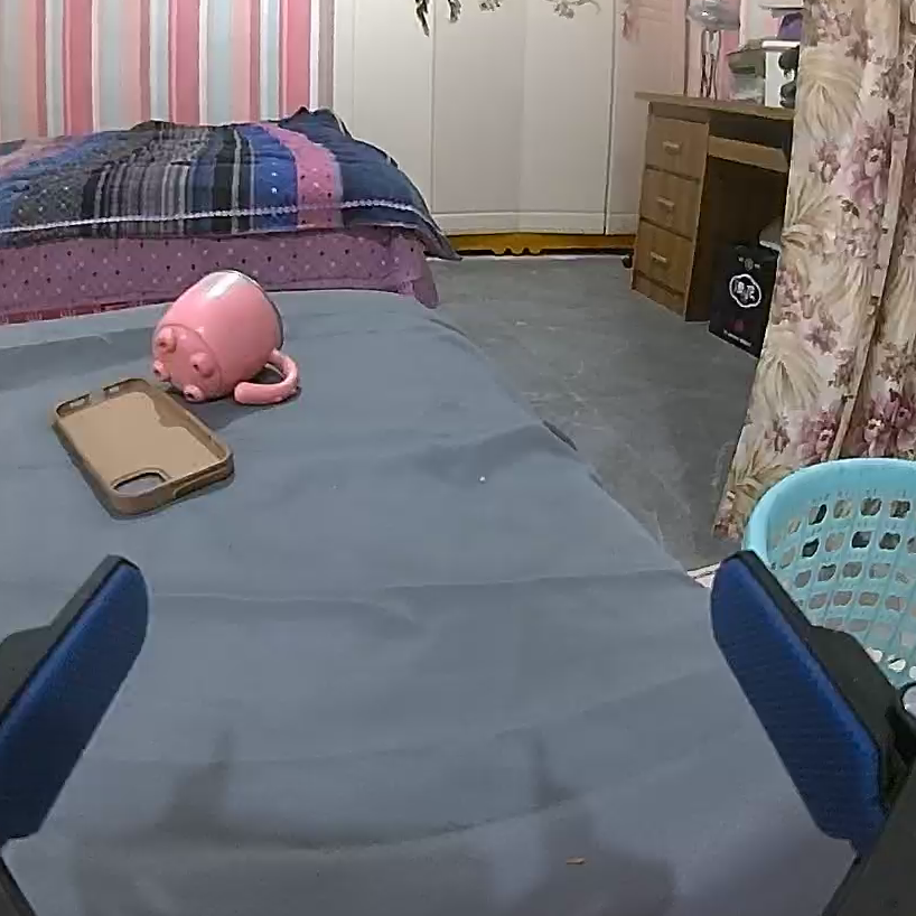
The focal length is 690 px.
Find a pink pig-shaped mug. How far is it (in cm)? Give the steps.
Pixel: (221, 330)
Endpoints: (225, 271), (225, 395)
Size in the image = 395 − 271 = 124 px
Real size ≈ 8.6 cm
Depth = focal length × real size ÷ size in the image = 690 × 8.6 ÷ 124 = 47.9 cm
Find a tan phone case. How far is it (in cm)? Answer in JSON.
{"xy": [128, 431], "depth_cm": 40.8}
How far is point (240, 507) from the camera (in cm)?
34.5
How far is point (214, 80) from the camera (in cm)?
295.5
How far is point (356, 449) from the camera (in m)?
0.400
